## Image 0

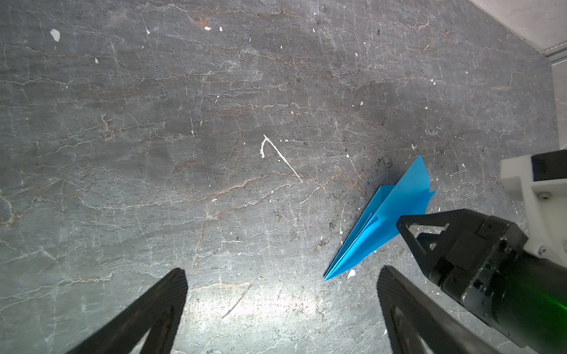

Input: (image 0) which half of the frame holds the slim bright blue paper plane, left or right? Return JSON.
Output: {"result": "right"}
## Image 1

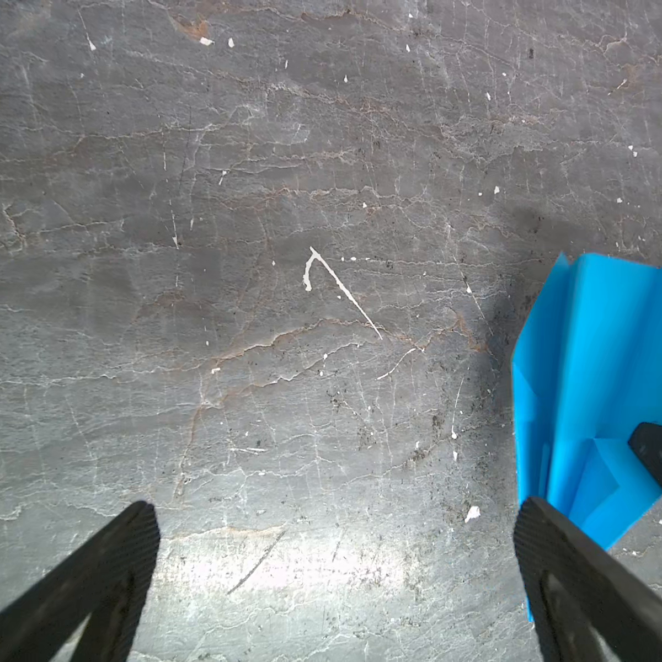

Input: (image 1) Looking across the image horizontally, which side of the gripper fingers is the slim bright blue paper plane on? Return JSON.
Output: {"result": "right"}
